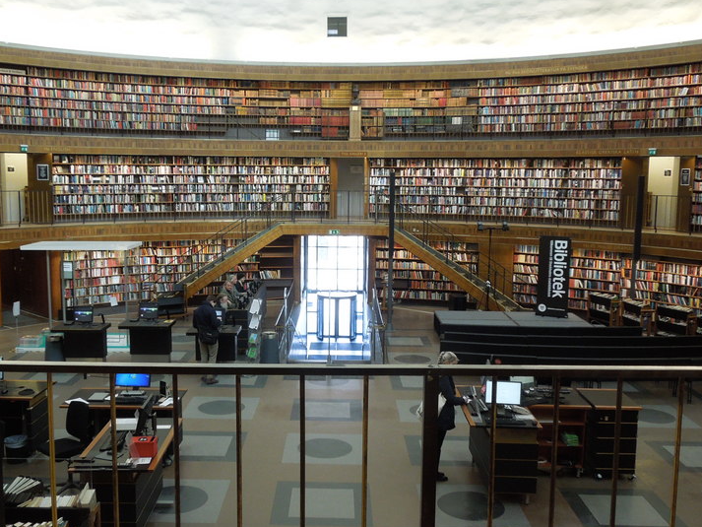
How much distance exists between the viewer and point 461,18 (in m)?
15.4

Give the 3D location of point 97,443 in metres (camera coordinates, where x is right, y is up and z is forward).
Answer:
(-2.18, -1.55, 5.56)

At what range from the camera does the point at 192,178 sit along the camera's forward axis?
1633cm

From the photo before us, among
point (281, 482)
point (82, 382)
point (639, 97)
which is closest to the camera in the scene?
point (281, 482)

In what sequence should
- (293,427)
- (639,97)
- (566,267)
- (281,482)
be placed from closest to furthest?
(281,482), (293,427), (566,267), (639,97)

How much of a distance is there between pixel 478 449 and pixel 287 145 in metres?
11.4

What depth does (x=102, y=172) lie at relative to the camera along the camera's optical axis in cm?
1534

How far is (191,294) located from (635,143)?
9848mm

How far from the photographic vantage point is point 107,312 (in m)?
14.8

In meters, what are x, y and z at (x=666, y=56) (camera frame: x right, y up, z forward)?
(6.53, 4.30, 13.95)

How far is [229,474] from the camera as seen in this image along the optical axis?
648cm

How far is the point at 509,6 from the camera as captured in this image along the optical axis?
1472 cm

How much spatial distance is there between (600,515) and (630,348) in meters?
4.48

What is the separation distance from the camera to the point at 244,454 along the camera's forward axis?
688cm

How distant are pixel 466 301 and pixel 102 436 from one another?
36.1 feet

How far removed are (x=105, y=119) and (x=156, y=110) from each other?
124cm

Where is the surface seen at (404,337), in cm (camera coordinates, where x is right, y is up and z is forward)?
(103, -144, 1290)

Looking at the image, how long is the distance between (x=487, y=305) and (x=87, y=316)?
774 centimetres

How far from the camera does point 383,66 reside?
54.5 ft

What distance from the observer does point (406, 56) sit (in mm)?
17628

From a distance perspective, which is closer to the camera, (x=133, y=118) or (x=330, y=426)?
(x=330, y=426)

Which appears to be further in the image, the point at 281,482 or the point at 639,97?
the point at 639,97
